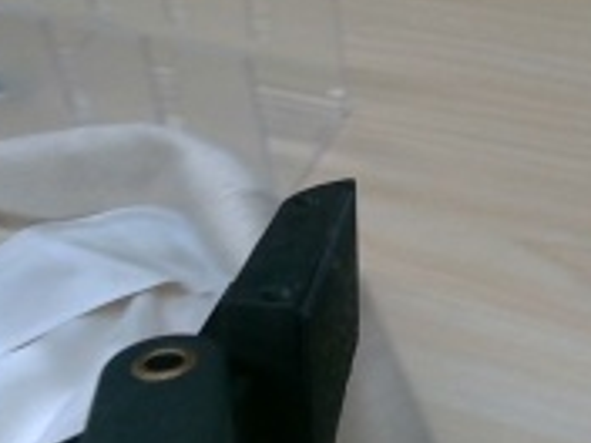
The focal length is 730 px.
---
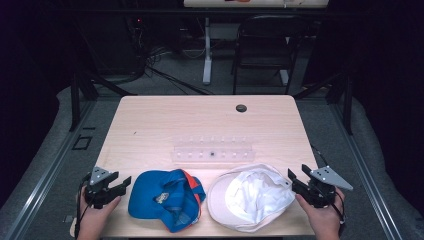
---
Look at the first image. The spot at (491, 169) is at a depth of 0.271 meters.
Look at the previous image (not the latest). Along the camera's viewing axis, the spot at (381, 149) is 0.289 meters out.
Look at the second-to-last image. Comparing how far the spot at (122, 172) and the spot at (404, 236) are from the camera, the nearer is the spot at (404, 236).
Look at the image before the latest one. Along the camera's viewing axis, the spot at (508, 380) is 0.209 meters out.
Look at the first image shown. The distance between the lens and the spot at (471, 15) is 0.349 meters.
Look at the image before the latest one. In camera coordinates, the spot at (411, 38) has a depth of 0.340 meters.
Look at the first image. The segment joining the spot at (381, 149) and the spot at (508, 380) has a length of 0.113 meters.
